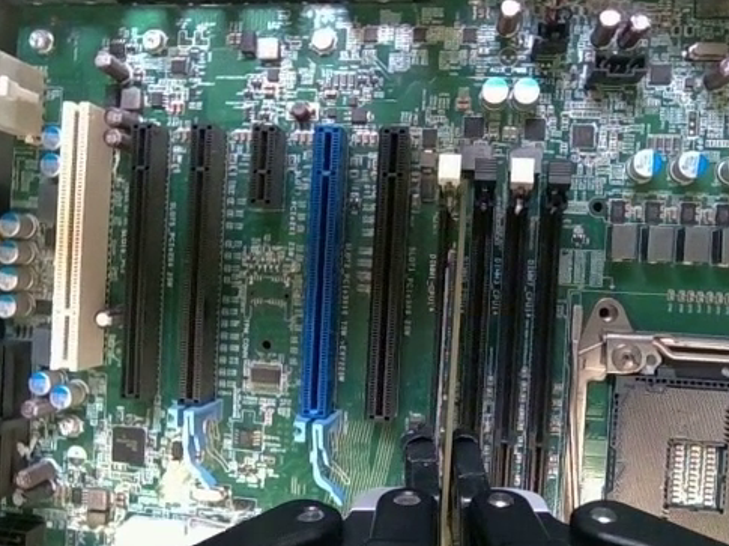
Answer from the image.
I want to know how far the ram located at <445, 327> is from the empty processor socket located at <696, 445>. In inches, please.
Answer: 3.2 in
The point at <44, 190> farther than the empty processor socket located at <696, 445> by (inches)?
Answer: 1.5 in
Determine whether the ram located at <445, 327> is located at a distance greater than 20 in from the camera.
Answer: no
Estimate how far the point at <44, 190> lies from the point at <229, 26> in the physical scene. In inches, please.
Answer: 3.3 in
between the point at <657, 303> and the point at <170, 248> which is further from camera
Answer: the point at <170, 248>
